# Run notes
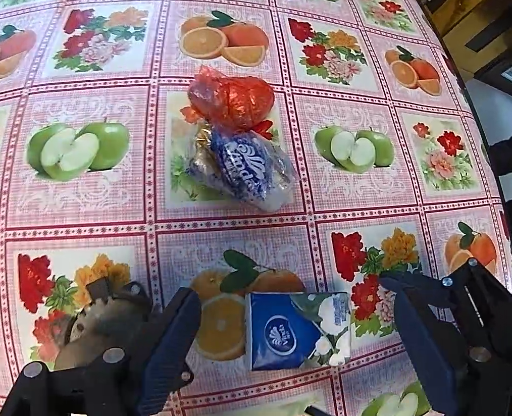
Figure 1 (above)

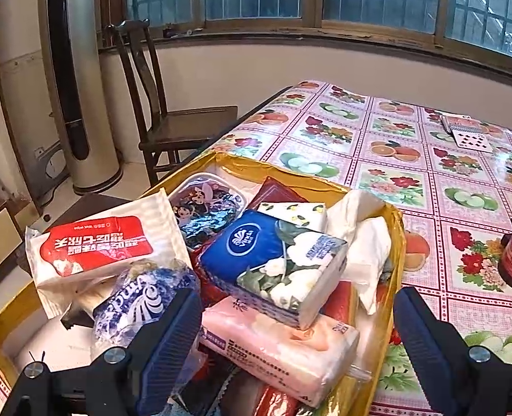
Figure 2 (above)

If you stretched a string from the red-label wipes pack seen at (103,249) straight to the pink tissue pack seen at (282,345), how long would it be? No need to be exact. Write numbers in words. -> thirteen centimetres
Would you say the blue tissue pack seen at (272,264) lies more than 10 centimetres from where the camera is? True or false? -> true
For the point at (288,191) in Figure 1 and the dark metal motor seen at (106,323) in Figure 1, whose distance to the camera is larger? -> the point at (288,191) in Figure 1
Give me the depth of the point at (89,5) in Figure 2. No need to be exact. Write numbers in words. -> one hundred thirty-five centimetres
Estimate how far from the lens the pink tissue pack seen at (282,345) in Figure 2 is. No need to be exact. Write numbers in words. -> fourteen centimetres
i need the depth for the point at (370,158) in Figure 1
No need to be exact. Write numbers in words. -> twenty-eight centimetres
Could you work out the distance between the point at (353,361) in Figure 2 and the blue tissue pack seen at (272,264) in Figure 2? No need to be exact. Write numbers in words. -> nine centimetres
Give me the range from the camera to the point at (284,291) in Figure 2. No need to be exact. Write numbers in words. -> fifteen centimetres
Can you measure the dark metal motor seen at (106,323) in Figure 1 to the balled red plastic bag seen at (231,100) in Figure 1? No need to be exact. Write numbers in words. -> seventeen centimetres
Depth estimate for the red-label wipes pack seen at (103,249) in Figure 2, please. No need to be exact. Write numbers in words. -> nineteen centimetres
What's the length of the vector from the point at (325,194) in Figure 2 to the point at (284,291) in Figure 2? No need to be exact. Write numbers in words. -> nineteen centimetres
